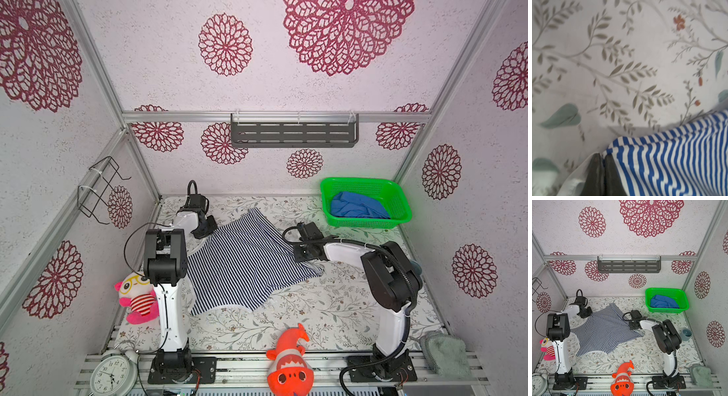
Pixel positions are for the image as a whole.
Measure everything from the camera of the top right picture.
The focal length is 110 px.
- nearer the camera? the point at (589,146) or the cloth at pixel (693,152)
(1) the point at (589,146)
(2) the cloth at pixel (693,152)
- 1
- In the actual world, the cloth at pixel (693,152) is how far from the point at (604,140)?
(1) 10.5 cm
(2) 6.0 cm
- 1
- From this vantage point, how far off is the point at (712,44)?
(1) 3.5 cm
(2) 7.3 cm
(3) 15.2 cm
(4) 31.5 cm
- 3
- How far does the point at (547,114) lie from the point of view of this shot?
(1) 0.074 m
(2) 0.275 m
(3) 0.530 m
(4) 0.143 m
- 1
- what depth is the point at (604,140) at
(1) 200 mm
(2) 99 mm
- 2
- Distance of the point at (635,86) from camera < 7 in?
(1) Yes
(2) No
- 1
